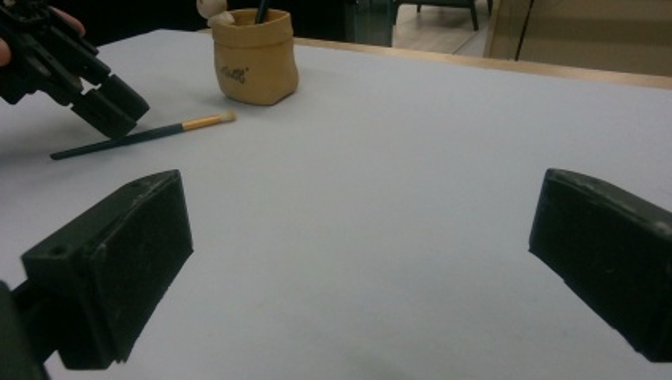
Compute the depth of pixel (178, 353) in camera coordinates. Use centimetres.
Looks like 14.9 centimetres.
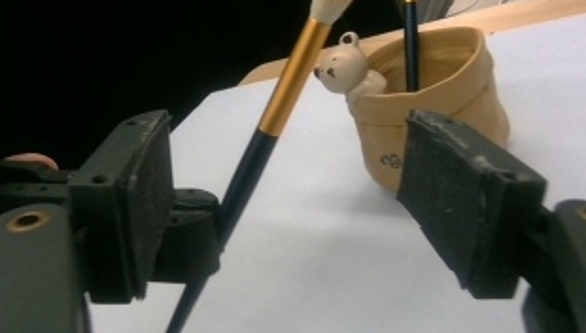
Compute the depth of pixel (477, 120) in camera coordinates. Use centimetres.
Looks like 21.6 centimetres.
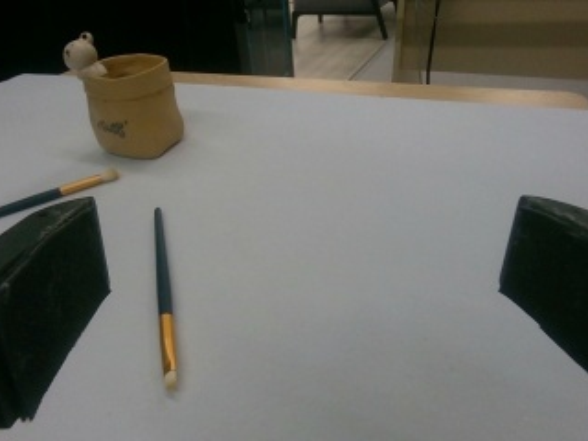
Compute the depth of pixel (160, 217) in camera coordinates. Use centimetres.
Looks like 28.3 centimetres.
